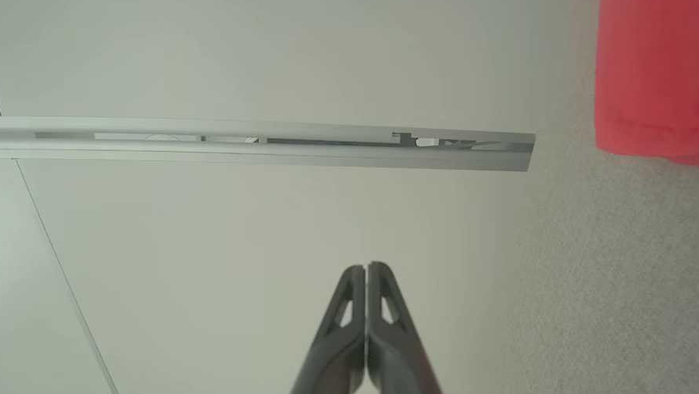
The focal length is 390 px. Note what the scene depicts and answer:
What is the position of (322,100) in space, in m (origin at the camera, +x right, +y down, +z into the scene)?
(-0.050, -0.173, 0.718)

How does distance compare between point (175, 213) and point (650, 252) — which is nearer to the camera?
point (650, 252)

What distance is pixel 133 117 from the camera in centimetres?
76.4

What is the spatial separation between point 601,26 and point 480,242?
2.035 ft

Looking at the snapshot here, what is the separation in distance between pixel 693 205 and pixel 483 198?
1.907 feet

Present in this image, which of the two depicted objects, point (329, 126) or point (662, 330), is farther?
point (329, 126)

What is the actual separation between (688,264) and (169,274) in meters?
0.959

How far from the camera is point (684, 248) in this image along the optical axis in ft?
0.598

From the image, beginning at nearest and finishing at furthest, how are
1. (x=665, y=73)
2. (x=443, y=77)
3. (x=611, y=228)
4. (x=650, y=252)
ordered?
(x=665, y=73) < (x=650, y=252) < (x=611, y=228) < (x=443, y=77)

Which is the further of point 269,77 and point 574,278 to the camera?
point 269,77

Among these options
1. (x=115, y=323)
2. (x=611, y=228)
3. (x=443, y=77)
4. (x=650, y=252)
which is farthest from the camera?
(x=115, y=323)

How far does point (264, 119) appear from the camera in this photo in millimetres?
744

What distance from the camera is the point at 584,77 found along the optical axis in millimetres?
304

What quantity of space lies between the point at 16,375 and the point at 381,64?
4.617ft

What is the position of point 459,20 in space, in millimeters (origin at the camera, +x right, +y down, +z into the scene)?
(175, -281, 639)

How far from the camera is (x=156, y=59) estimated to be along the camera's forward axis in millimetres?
715

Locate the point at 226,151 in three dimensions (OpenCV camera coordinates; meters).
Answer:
(-0.242, -0.089, 0.773)

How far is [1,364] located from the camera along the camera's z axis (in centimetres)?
111.9

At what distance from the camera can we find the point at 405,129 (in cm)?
72.4

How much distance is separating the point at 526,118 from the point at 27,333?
1.374 metres

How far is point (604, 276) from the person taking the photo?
9.63 inches

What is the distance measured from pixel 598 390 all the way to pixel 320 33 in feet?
2.058

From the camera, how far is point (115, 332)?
1.013m
